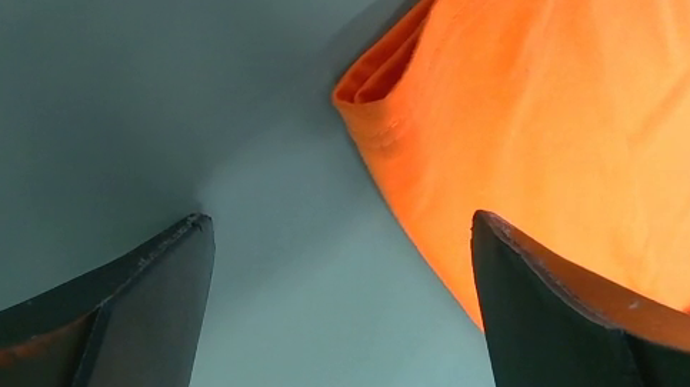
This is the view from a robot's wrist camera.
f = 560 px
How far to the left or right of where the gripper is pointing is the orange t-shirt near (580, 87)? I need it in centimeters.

right by 10.4

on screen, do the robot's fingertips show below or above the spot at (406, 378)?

above

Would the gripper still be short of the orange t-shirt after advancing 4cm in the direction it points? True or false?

true

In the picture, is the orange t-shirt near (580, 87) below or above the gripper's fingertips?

above

